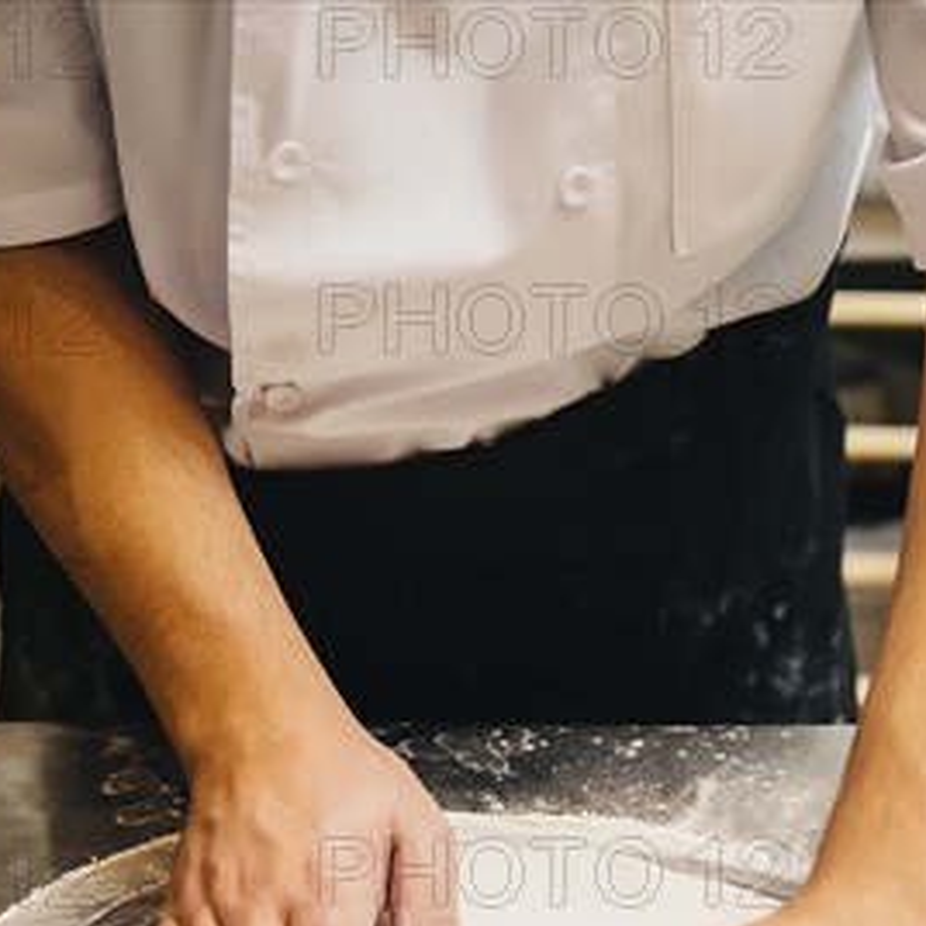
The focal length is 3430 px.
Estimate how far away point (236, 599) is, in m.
1.342
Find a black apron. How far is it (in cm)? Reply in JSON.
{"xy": [544, 561], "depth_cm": 151.0}
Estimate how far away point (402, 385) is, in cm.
141.9
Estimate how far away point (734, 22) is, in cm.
133.1
